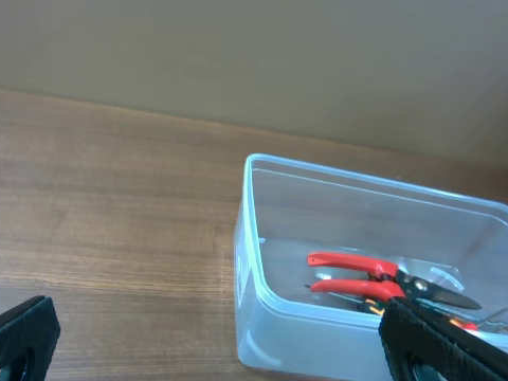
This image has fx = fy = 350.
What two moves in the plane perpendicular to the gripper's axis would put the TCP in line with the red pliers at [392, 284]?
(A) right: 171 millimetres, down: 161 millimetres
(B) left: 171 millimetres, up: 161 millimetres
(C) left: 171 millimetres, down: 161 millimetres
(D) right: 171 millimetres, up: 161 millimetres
(A) right: 171 millimetres, down: 161 millimetres
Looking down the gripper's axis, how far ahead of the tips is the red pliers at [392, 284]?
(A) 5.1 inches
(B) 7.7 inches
(B) 7.7 inches
